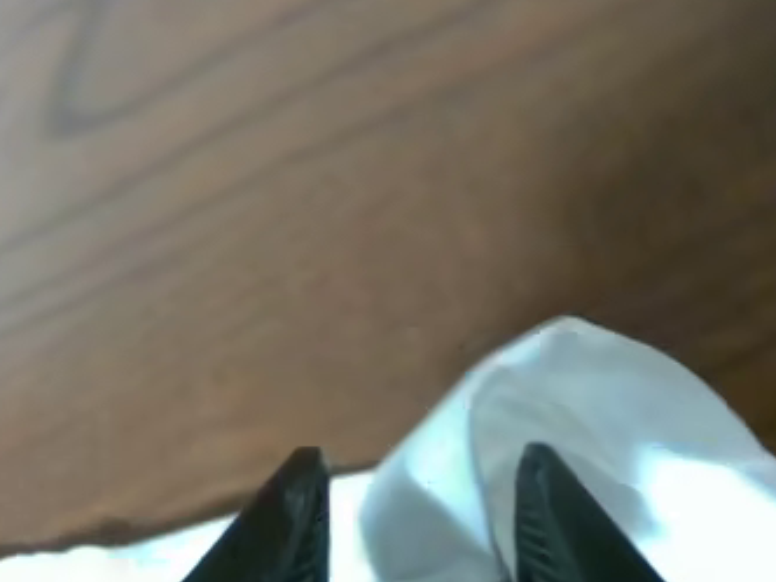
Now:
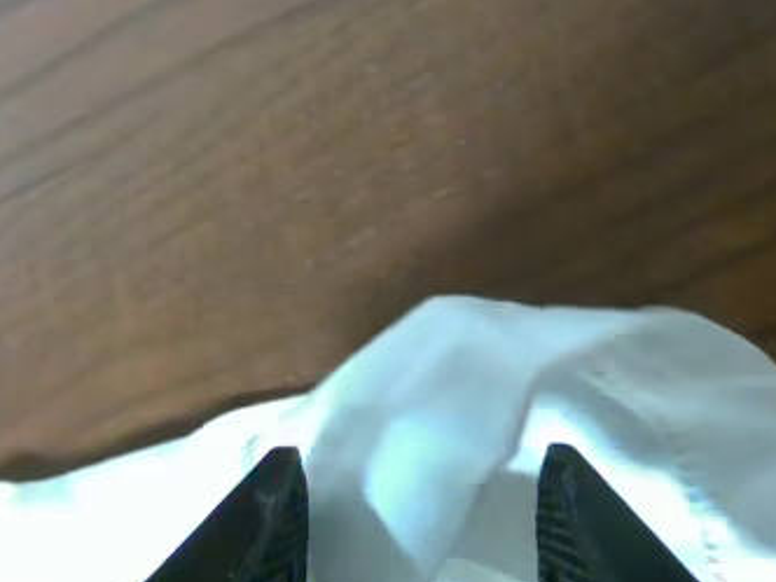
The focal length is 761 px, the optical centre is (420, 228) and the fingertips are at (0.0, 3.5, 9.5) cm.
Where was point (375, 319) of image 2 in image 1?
[422, 406]
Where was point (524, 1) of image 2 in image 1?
[544, 130]
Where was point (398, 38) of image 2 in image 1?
[436, 159]
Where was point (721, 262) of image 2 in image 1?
[721, 364]
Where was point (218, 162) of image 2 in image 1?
[283, 264]
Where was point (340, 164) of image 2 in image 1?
[387, 270]
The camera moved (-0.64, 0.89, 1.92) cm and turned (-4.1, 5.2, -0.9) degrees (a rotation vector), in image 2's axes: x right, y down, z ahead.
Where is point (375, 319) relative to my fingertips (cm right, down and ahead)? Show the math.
In image 1: (422, 406)
Lens distortion: small
Corrected for the turn = (422, 406) rotated by (4.1, -5.2, 0.9) degrees = (351, 349)
Parallax in y = 349 − 319 = 30 px
Pixels from centre = 349 − 228 = 121 px
Depth = (focal length × move down − pixels from centre × move ahead) ÷ parallax = (761 × 0.89 − 121 × 1.92) ÷ 30 = (677.29 − 232.32) ÷ 30 = 444.97 ÷ 30 = 14.8 cm
Right of the camera = (x − centre x) × depth ÷ focal length = (375 − 420) × 14.8 ÷ 761 = -0.9 cm
Down from the camera = (y − centre y) × depth ÷ focal length = (319 − 228) × 14.8 ÷ 761 = 1.8 cm
From the fingertips = (right, down, depth) − fingertips = (-0.9, 1.8, 14.8) − (0.0, 3.5, 9.5) = (-0.9, -1.7, 5.3) cm
Would the fingertips close on that exact spot? no
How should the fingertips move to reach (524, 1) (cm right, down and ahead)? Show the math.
In image 1: (544, 130)
Lens distortion: small
Corrected for the turn = (544, 130) rotated by (4.1, -5.2, 0.9) degrees = (477, 77)
Parallax in y = 77 − 1 = 76 px
Pixels from centre = 77 − 228 = -151 px
Depth = (focal length × move down − pixels from centre × move ahead) ÷ parallax = (761 × 0.89 − (-151) × 1.92) ÷ 76 = (677.29 − (-289.92)) ÷ 76 = 967.21 ÷ 76 = 12.7 cm
Right of the camera = (x − centre x) × depth ÷ focal length = (524 − 420) × 12.7 ÷ 761 = 1.7 cm
Down from the camera = (y − centre y) × depth ÷ focal length = (1 − 228) × 12.7 ÷ 761 = -3.8 cm
From the fingertips = (right, down, depth) − fingertips = (1.7, -3.8, 12.7) − (0.0, 3.5, 9.5) = (1.7, -7.3, 3.2) cm
Would the fingertips close on that exact spot? no
